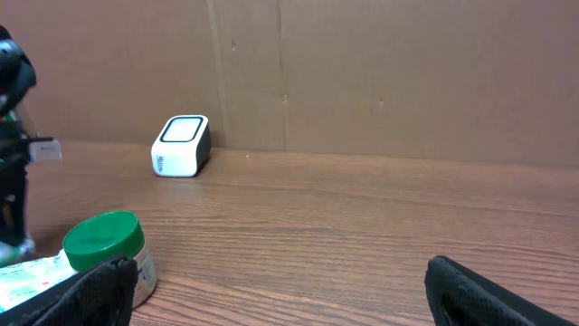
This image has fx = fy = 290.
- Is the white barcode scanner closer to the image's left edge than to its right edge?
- Yes.
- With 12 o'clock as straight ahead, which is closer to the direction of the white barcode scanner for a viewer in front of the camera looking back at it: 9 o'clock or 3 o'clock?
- 3 o'clock.
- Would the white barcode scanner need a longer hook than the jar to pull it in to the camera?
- Yes.
